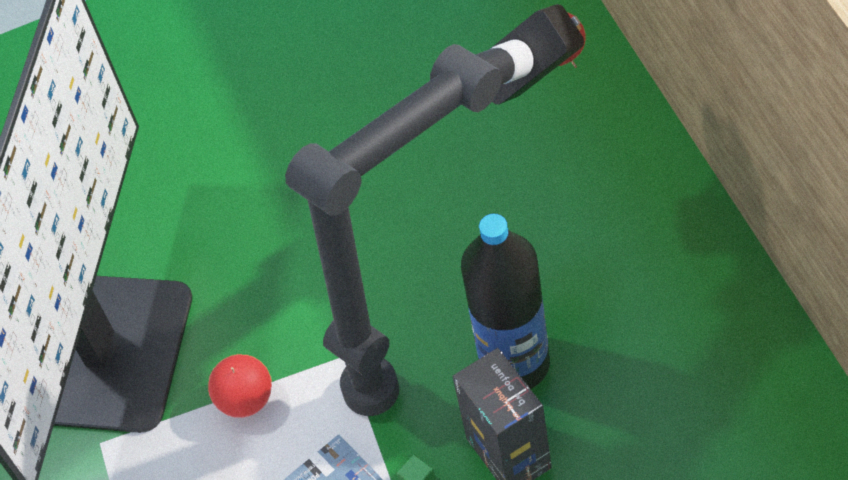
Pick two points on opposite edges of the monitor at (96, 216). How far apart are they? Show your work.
Physical span ≈ 50.1 cm
Edge pixels: (96, 27), (96, 428)
Apparent span = 428 − 27 = 401 px
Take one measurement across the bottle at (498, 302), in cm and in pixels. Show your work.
Physical span ≈ 8.7 cm
Edge pixels: (468, 307), (542, 297)
Apparent span = √((542 − 468)² + (307 − 297)²) = 75 px
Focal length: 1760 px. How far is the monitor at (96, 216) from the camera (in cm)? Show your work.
Depth = focal length × physical span ÷ apparent span = 1760 × 50.1 ÷ 401 = 219.9 cm
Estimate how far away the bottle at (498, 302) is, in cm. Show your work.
Depth = focal length × physical span ÷ apparent span = 1760 × 8.7 ÷ 75 = 204.2 cm
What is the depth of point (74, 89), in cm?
207.1
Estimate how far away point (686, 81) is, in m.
2.268
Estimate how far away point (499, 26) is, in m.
2.491
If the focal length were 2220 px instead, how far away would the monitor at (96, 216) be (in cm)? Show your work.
Depth = focal length × physical span ÷ apparent span = 2220 × 50.1 ÷ 401 = 277.4 cm
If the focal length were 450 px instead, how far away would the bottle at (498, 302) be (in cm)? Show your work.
Depth = focal length × physical span ÷ apparent span = 450 × 8.7 ÷ 75 = 52.2 cm
